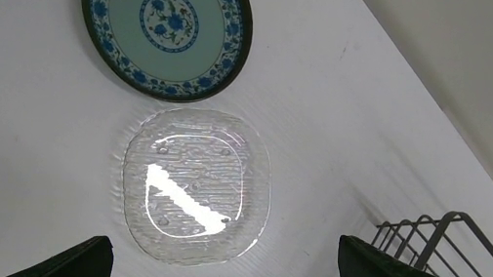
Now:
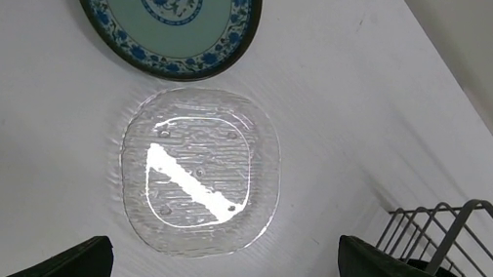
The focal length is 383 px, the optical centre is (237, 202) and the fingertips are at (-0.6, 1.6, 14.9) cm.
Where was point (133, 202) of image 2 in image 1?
[133, 213]
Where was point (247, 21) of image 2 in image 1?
[239, 49]
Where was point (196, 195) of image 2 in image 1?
[192, 207]
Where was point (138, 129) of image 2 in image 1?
[138, 146]
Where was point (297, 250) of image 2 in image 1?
[287, 260]
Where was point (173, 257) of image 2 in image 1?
[170, 265]
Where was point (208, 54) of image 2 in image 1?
[203, 78]
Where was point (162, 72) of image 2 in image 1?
[161, 94]
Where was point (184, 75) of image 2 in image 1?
[181, 97]
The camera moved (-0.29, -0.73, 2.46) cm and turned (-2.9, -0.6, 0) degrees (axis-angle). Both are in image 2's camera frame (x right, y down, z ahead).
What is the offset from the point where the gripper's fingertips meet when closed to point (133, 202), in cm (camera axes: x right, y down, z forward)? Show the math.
Match in image 1: (133, 213)
Lens distortion: small
Without the rotation = (133, 213) rotated by (2.9, 0.6, 0) degrees = (137, 194)
Shift in y = 194 − 202 = -8 px, too small to triangulate
Estimated depth ≈ 31.7 cm
Right of the camera = (x − centre x) × depth / focal length = (133 − 237) × 31.7 / 383 = -8.6 cm
Down from the camera = (y − centre y) × depth / focal length = (202 − 202) × 31.7 / 383 = 0.0 cm
Offset = (right, down, depth) − fingertips = (-8.6, 0.0, 31.7) − (-0.6, 1.6, 14.9) = (-8.0, -1.6, 16.8) cm
Between the fingers? no
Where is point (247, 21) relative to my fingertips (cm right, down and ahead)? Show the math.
Match in image 1: (239, 49)
Lens distortion: small
Without the rotation = (239, 49) rotated by (2.9, 0.6, 0) degrees = (243, 26)
Shift in y = 26 − 21 = 5 px, too small to triangulate
Estimated depth ≈ 32.7 cm
Right of the camera = (x − centre x) × depth / focal length = (247 − 237) × 32.7 / 383 = 0.9 cm
Down from the camera = (y − centre y) × depth / focal length = (21 − 202) × 32.7 / 383 = -15.5 cm
Offset = (right, down, depth) − fingertips = (0.9, -15.5, 32.7) − (-0.6, 1.6, 14.9) = (1.5, -17.1, 17.8) cm
Between the fingers? no
